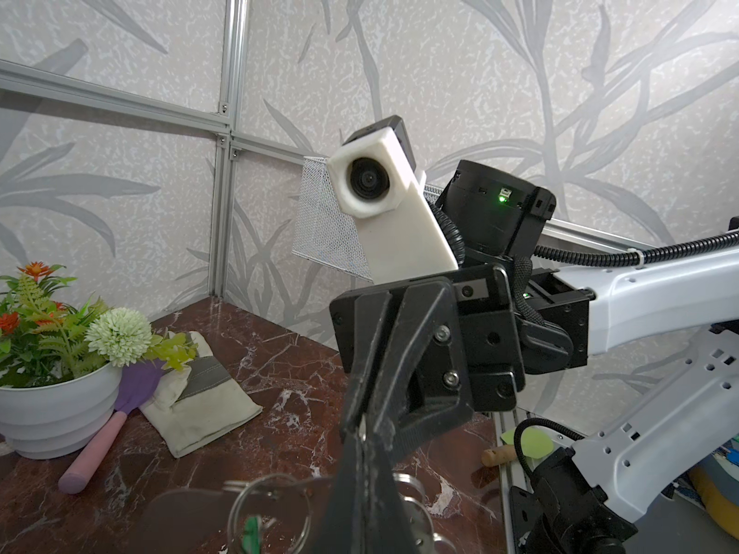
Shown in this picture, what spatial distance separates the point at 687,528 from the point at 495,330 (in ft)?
2.174

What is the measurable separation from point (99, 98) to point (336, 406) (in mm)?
585

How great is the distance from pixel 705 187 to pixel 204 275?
1.015 meters

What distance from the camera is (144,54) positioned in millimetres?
517

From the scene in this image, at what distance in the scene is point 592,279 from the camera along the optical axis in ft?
0.855

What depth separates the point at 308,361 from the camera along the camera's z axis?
0.648 metres

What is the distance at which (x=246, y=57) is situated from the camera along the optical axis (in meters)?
0.674

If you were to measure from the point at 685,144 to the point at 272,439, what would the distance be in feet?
2.537

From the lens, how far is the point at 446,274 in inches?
6.75

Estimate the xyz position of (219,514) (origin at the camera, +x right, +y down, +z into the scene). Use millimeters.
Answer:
(-176, 260, 360)

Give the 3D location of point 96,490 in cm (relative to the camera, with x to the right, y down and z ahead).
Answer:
(-31.3, 22.8, 35.0)

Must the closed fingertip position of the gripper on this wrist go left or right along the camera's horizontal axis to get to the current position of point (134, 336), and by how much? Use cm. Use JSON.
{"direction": "left", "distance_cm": 27.7}

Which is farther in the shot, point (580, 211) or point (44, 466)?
point (580, 211)

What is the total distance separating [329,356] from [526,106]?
58.7 cm

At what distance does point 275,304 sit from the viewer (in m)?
0.810

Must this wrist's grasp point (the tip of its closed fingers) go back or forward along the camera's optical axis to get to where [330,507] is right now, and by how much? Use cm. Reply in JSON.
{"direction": "back", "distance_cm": 2.8}

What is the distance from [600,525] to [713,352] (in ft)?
0.638

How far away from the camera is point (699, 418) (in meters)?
0.293

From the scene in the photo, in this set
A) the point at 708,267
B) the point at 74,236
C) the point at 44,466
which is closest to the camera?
the point at 708,267

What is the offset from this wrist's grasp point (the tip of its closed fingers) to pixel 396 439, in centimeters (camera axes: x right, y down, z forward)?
(1.2, 0.4, 1.7)

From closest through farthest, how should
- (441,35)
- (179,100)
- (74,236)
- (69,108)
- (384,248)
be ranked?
1. (384,248)
2. (69,108)
3. (74,236)
4. (441,35)
5. (179,100)

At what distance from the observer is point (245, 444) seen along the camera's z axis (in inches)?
17.58

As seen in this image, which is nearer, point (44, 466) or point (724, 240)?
point (724, 240)

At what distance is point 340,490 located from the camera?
7.1cm

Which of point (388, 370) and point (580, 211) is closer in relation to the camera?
point (388, 370)

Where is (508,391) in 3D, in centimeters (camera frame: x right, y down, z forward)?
(6.8, 5.3, 15.5)

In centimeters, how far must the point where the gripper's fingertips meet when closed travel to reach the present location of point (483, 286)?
10.3
